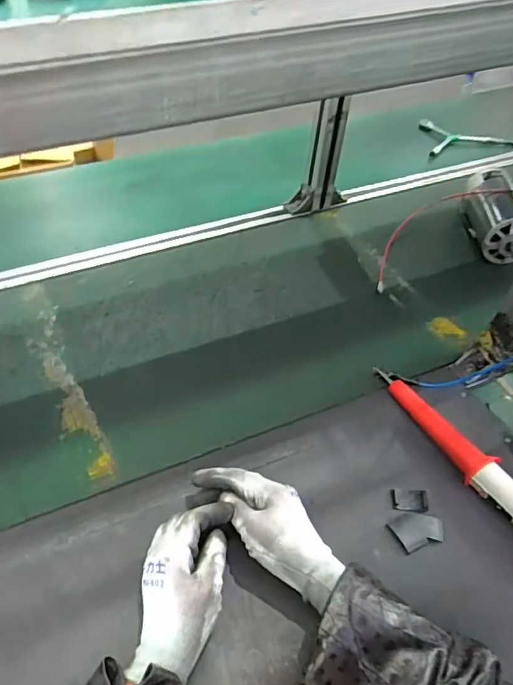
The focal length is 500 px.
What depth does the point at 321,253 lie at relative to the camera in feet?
2.932

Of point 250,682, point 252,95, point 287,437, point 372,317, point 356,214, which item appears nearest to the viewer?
point 252,95

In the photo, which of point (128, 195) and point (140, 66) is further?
point (128, 195)

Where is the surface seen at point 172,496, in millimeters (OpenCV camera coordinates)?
(-91, 167, 519)

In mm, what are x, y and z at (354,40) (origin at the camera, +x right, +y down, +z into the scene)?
(57, -178, 338)

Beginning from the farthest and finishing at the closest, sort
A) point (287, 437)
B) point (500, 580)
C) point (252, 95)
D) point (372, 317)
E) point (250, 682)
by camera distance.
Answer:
point (372, 317) > point (287, 437) > point (500, 580) > point (250, 682) > point (252, 95)

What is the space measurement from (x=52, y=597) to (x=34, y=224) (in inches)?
29.68

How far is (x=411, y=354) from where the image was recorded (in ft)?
2.273

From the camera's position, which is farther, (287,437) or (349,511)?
(287,437)

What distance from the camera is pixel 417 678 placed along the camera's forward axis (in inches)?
14.54

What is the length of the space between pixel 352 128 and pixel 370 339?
31.88 inches

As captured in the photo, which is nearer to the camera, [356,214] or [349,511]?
[349,511]

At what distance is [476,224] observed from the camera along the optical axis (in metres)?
0.916

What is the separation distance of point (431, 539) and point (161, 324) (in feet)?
1.468

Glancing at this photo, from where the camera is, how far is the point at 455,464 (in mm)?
564

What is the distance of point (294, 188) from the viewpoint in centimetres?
99.8

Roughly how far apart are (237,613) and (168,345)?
1.226ft

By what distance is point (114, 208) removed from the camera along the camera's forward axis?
1011mm

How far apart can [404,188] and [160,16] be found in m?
0.805

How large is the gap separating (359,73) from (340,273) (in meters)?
0.514

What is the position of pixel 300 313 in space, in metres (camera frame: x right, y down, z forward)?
(0.063, -0.038, 0.765)

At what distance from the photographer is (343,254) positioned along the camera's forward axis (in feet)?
2.939

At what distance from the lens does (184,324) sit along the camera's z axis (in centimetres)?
73.2
